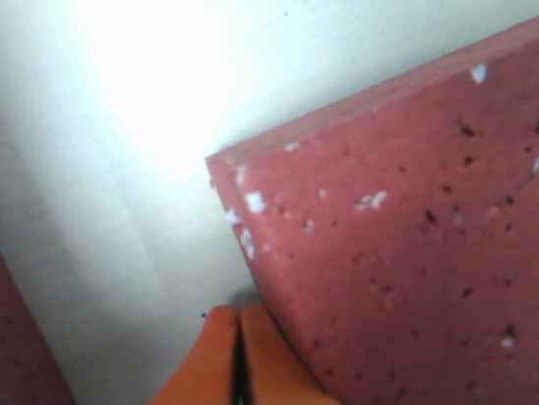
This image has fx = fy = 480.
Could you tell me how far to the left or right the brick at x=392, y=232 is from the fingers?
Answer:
right by 2.2 cm
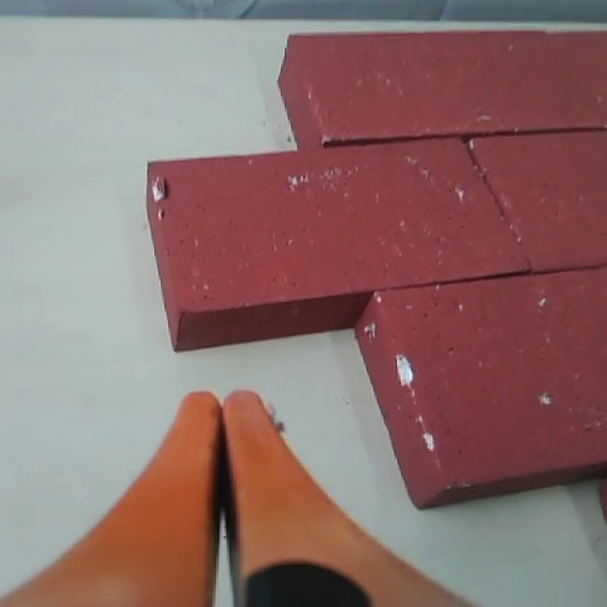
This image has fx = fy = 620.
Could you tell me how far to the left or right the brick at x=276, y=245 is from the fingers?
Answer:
right by 3.8 cm
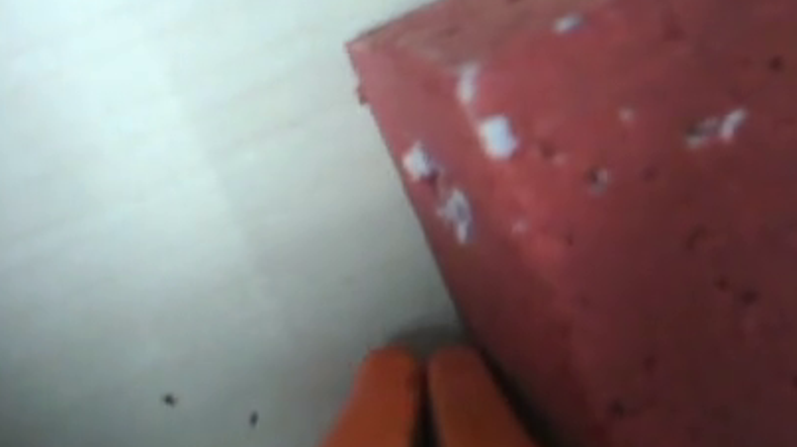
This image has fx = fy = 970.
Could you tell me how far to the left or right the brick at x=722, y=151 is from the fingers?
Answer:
right by 2.3 cm
